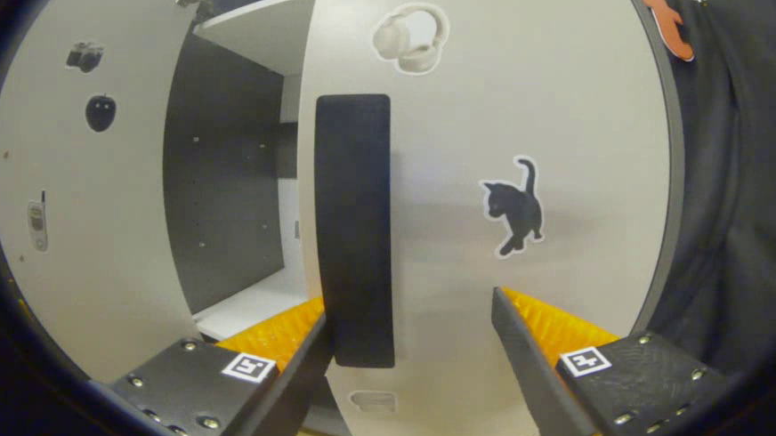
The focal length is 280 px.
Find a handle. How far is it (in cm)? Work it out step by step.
Position in the image: (352, 232)
Endpoints: (316, 232), (390, 230)
Apparent size = √((390 − 316)² + (232 − 230)²) = 74 px
Physical size ≈ 3.2 cm
Distance = focal length × physical size / apparent size = 280 × 3.2 / 74 = 12.1 cm
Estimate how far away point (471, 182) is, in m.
0.143
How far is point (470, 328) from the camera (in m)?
0.144
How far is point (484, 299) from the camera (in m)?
0.144
